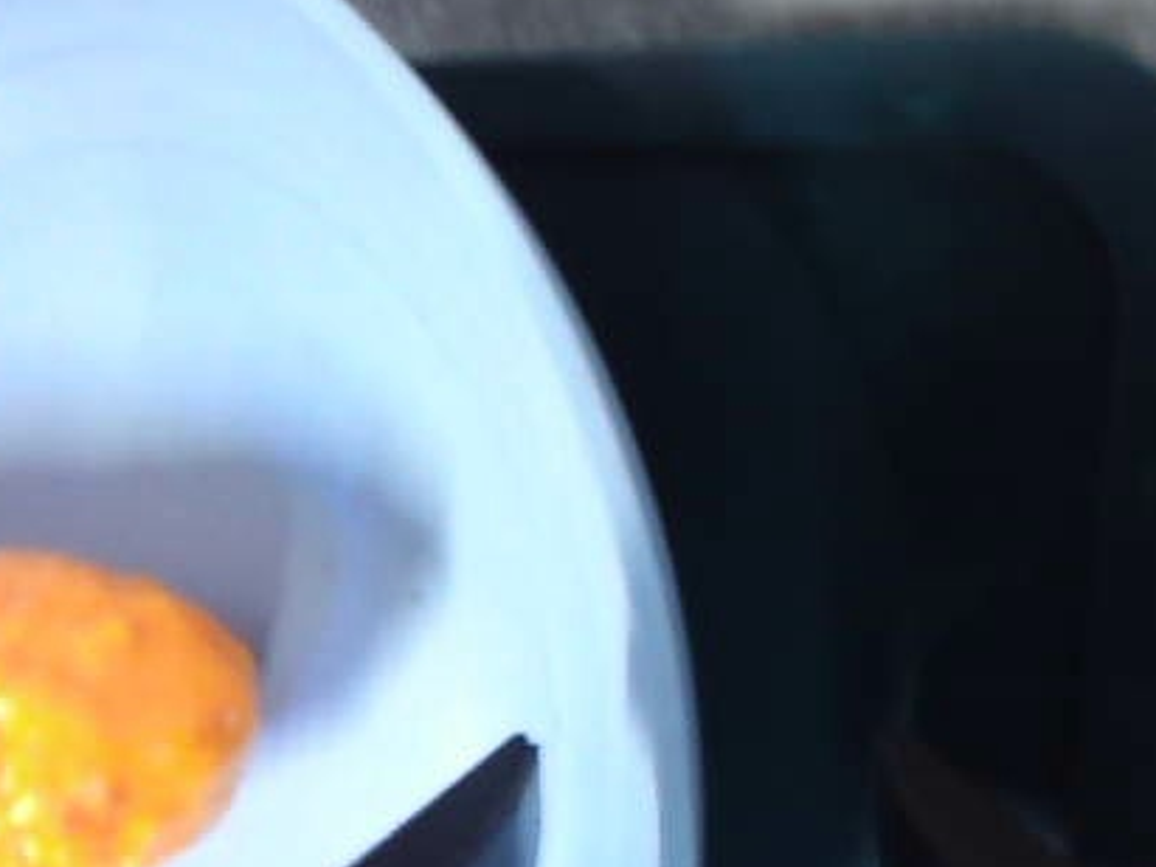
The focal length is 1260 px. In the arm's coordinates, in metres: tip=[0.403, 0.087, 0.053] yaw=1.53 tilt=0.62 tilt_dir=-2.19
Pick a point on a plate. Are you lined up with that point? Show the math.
Plate: at (164, 291)
Where the gripper would land, going straight down: (713, 773)
Gap right in the picture ~ -0.088 m
Gap up in the picture ~ 0.049 m
Picture right, in the arm's axes = (cos(yaw), sin(yaw)) = (cos(1.53), sin(1.53)) = (0.041, 0.999)
Picture up, in the arm's axes = (-sin(yaw), cos(yaw)) = (-0.999, 0.041)
Move = gap right * picture right + gap up * picture up = -0.088 * (0.041, 0.999) + 0.049 * (-0.999, 0.041) = (-0.053, -0.086) m
New position = tip + move = (0.403, 0.087) + (-0.053, -0.086) = (0.350, 0.001) m
Length of the move = sqrt((-0.053)**2 + (-0.086)**2) = 0.101 m
Lined up (within 0.02 m)? 0.101 >= 0.02, so no
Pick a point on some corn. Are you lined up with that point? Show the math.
Corn: at (15, 727)
Where the gripper would land, going straight down: (713, 773)
Gap right in the picture ~ -0.072 m
Gap up in the picture ~ 0.000 m
Picture right, in the arm's axes = (cos(yaw), sin(yaw)) = (cos(1.53), sin(1.53)) = (0.041, 0.999)
Picture up, in the arm's axes = (-sin(yaw), cos(yaw)) = (-0.999, 0.041)
Move = gap right * picture right + gap up * picture up = -0.072 * (0.041, 0.999) + 0.000 * (-0.999, 0.041) = (-0.003, -0.072) m
New position = tip + move = (0.403, 0.087) + (-0.003, -0.072) = (0.400, 0.015) m
Length of the move = sqrt((-0.003)**2 + (-0.072)**2) = 0.072 m
Lined up (within 0.02 m)? 0.072 >= 0.02, so no
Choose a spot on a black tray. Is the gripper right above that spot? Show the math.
Black tray: at (921, 296)
Where the gripper would land, going straight down: (713, 773)
Gap right in the picture ~ 0.013 m
Gap up in the picture ~ 0.047 m
Picture right, in the arm's axes = (cos(yaw), sin(yaw)) = (cos(1.53), sin(1.53)) = (0.041, 0.999)
Picture up, in the arm's axes = (-sin(yaw), cos(yaw)) = (-0.999, 0.041)
Move = gap right * picture right + gap up * picture up = 0.013 * (0.041, 0.999) + 0.047 * (-0.999, 0.041) = (-0.046, 0.015) m
New position = tip + move = (0.403, 0.087) + (-0.046, 0.015) = (0.357, 0.102) m
Length of the move = sqrt((-0.046)**2 + 0.015**2) = 0.048 m
Lined up (within 0.02 m)? 0.048 >= 0.02, so no
